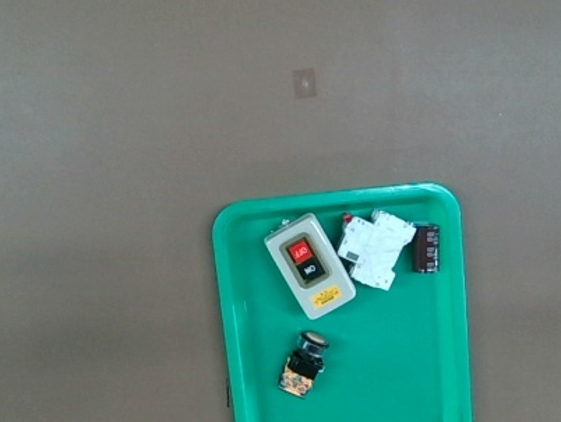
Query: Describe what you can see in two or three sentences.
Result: A green tray with rounded corners lies on a plain brownish-grey surface. On it are a grey switch box with red and black buttons, a white modular device that looks like a circuit breaker, a dark cylindrical part and a push-button switch with a black body. Much of the surface around the tray is bare, apart from a small square mark.
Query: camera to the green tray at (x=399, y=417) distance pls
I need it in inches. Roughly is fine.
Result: 24
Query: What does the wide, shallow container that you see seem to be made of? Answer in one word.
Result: Plastic
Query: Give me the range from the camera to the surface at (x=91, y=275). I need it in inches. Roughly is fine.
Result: 24
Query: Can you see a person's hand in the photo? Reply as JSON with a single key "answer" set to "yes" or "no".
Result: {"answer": "no"}
